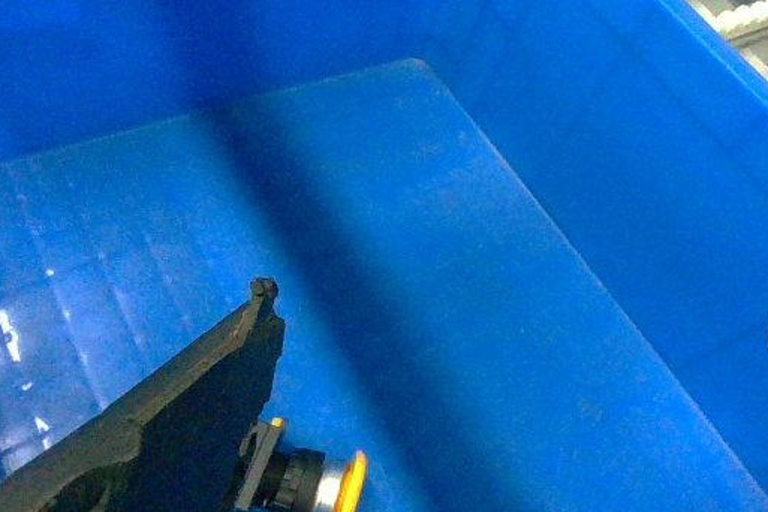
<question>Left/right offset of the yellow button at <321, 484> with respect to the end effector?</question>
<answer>left 6.8 cm</answer>
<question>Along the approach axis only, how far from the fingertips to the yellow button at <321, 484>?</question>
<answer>6.1 cm</answer>
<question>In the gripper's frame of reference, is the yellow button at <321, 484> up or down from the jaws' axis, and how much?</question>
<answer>down 14.6 cm</answer>
